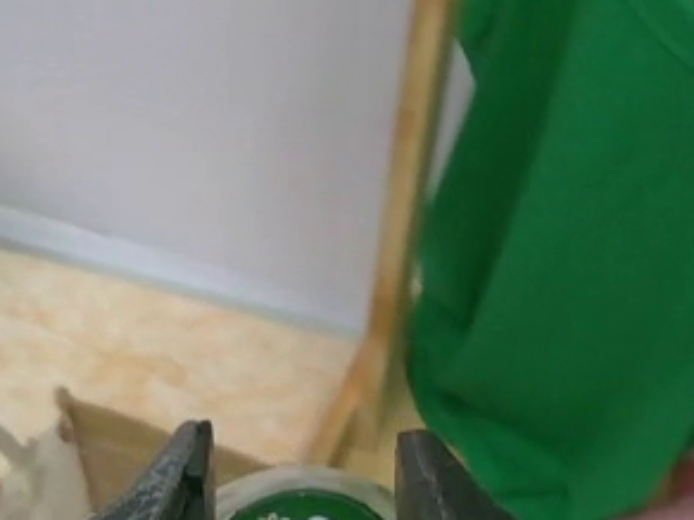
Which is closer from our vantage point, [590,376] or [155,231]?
[590,376]

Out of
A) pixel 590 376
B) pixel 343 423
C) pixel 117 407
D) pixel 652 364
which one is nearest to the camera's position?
pixel 652 364

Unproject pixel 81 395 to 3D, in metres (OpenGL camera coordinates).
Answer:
(-0.197, -0.101, -0.686)

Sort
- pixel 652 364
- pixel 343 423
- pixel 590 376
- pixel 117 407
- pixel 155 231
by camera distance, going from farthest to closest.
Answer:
pixel 155 231
pixel 117 407
pixel 343 423
pixel 590 376
pixel 652 364

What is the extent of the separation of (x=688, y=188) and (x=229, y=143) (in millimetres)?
400

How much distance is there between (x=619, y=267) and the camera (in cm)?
46.0

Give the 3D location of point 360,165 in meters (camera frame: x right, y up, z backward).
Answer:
(0.010, 0.070, -0.697)

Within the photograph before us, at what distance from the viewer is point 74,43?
701mm

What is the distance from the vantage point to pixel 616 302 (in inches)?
18.68

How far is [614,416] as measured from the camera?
1.708 feet

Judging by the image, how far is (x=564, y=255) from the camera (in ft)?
1.625

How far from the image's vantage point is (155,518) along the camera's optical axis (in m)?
0.098

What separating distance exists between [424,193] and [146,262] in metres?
0.341

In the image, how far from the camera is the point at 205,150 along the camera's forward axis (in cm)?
72.7

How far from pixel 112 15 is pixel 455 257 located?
0.303m

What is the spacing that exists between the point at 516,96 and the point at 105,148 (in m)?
0.376

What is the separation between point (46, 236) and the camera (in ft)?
2.659

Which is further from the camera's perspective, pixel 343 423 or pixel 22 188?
pixel 22 188

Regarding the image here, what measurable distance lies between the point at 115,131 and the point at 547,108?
382 millimetres

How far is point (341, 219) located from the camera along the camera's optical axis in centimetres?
73.2

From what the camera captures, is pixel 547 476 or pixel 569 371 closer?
pixel 569 371

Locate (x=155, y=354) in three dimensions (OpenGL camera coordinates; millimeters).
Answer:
(-149, -75, -723)

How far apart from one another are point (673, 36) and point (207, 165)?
1.397ft
